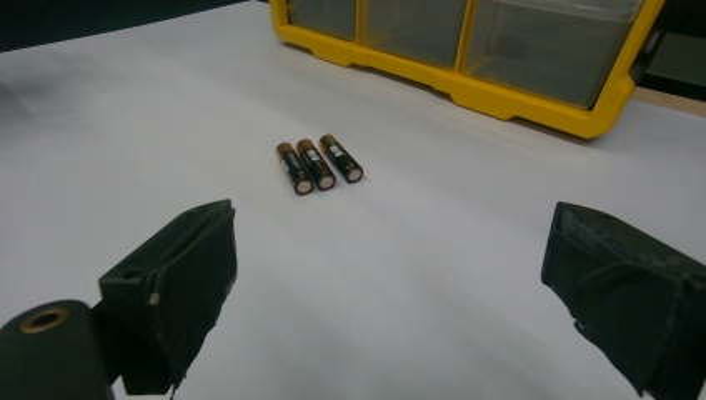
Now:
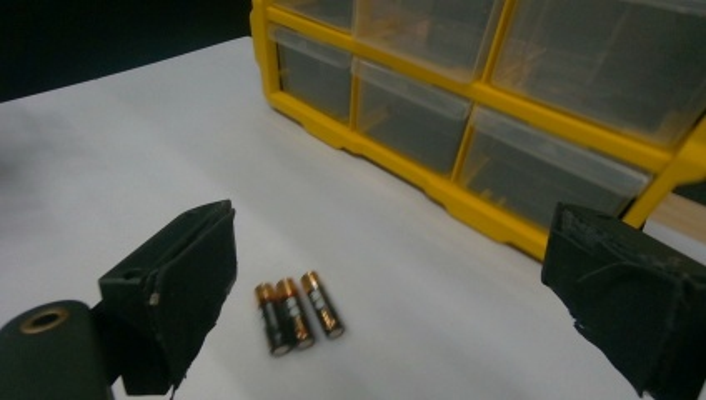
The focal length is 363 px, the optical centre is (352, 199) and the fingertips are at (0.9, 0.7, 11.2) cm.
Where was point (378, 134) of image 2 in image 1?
[384, 43]
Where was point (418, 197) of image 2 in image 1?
[425, 95]
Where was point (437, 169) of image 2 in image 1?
[442, 64]
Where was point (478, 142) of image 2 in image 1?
[479, 20]
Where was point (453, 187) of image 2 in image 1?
[458, 75]
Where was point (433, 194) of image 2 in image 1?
[439, 86]
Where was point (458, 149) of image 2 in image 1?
[460, 33]
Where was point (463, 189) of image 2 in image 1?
[467, 75]
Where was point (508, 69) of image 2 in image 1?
out of view
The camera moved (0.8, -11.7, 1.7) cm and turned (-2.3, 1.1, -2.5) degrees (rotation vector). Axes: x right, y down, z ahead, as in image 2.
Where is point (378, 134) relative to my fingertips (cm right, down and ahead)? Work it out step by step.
In image 1: (384, 43)
Lens distortion: small
Corrected for the turn = (384, 43) rotated by (2.3, -1.1, 2.5) degrees = (385, 27)
Parallax in y = 27 - 134 = -107 px
Pixels from centre = 27 - 199 = -172 px
Depth = (focal length × move down - pixels from centre × move ahead) / parallax = (363 × (-11.7) - (-172) × 1.7) / (-107) = (-4247.1 - (-292.4)) / (-107) = -3954.7 / (-107) = 37.0 cm
Right of the camera = (x - centre x) × depth / focal length = (378 - 352) × 37.0 / 363 = 2.7 cm
Down from the camera = (y - centre y) × depth / focal length = (134 - 199) × 37.0 / 363 = -6.6 cm
From the fingertips = (right, down, depth) - fingertips = (2.7, -6.6, 37.0) - (0.9, 0.7, 11.2) = (1.8, -7.3, 25.8) cm
If I closed now, would that point be between the fingertips? no
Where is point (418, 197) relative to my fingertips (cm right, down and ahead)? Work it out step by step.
In image 1: (425, 95)
Lens distortion: small
Corrected for the turn = (425, 95) rotated by (2.3, -1.1, 2.5) degrees = (423, 83)
Parallax in y = 83 - 197 = -114 px
Pixels from centre = 83 - 199 = -116 px
Depth = (focal length × move down - pixels from centre × move ahead) / parallax = (363 × (-11.7) - (-116) × 1.7) / (-114) = (-4247.1 - (-197.2)) / (-114) = -4049.9 / (-114) = 35.5 cm
Right of the camera = (x - centre x) × depth / focal length = (418 - 352) × 35.5 / 363 = 6.5 cm
Down from the camera = (y - centre y) × depth / focal length = (197 - 199) × 35.5 / 363 = -0.2 cm
From the fingertips = (right, down, depth) - fingertips = (6.5, -0.2, 35.5) - (0.9, 0.7, 11.2) = (5.6, -0.9, 24.3) cm
If I closed now, would that point be between the fingertips? no
